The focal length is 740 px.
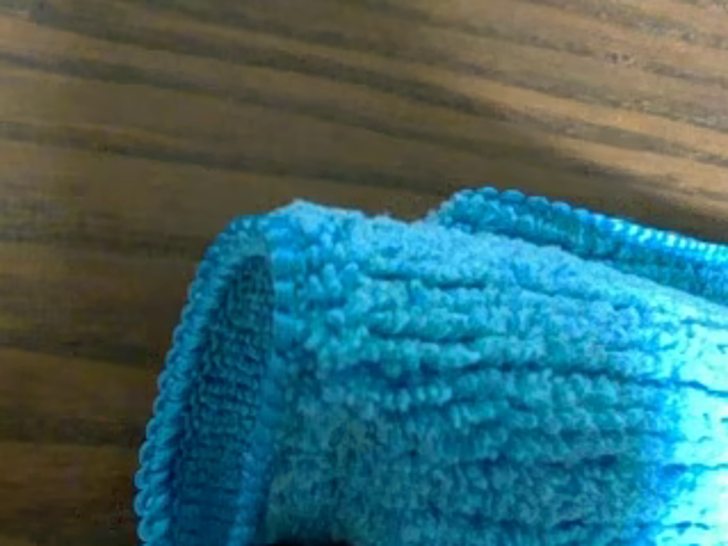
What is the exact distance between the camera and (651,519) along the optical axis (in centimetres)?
9.6

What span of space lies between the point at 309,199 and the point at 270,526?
4.4 centimetres

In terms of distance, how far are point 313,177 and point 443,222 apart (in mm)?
21

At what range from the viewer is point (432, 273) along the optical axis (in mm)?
87

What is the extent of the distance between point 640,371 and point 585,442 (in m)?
0.011

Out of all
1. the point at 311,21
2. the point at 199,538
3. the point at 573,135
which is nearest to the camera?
the point at 199,538

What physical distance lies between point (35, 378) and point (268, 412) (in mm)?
29

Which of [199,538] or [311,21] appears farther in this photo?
[311,21]

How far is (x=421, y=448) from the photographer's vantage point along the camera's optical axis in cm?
8.4

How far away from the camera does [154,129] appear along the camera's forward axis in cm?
9.3

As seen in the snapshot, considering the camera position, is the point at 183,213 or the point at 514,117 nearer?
the point at 183,213

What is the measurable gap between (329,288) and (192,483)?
27mm

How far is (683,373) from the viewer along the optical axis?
98 mm

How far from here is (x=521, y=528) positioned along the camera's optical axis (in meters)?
0.091

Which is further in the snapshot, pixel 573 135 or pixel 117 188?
pixel 573 135

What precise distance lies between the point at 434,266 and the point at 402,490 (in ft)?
0.086

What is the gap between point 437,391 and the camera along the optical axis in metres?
0.085

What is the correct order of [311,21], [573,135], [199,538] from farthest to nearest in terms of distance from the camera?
[573,135] > [311,21] > [199,538]

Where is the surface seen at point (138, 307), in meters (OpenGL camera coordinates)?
(-0.028, -0.004, -0.091)

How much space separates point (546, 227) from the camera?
4.55 inches

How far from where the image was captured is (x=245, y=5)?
100mm

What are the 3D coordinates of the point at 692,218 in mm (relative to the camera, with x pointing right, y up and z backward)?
(57, 9, -136)

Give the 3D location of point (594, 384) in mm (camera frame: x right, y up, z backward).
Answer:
(28, -14, -93)
